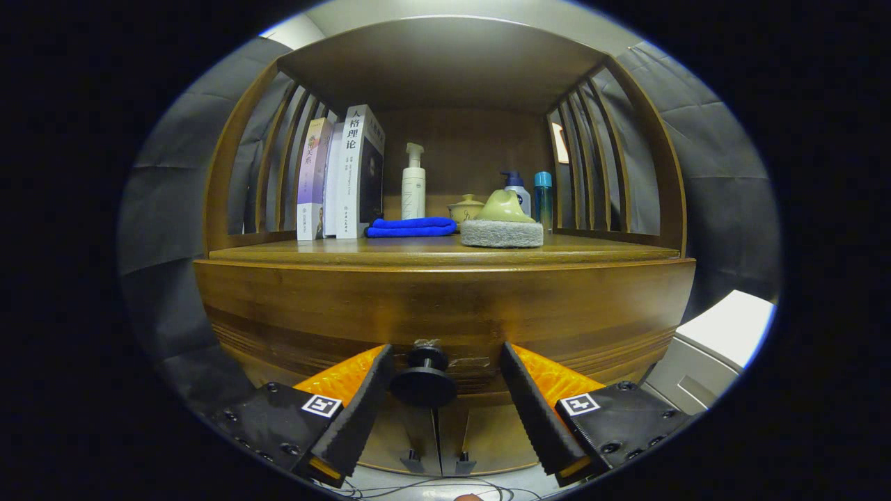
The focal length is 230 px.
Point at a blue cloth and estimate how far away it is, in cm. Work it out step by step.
Location: (425, 221)
Opposite edges: (372, 224), (454, 221)
Size in pixels = √((454 − 372)² + (224 − 221)²) = 82 px
Actual size ≈ 12.6 cm
Distance from the camera = focal length × actual size ÷ size in pixels = 230 × 12.6 ÷ 82 = 35.3 cm
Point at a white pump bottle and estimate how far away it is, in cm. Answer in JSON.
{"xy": [413, 172], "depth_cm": 37.7}
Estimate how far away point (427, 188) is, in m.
0.483
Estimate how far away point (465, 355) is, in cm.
14.8
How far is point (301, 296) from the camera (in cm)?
14.3
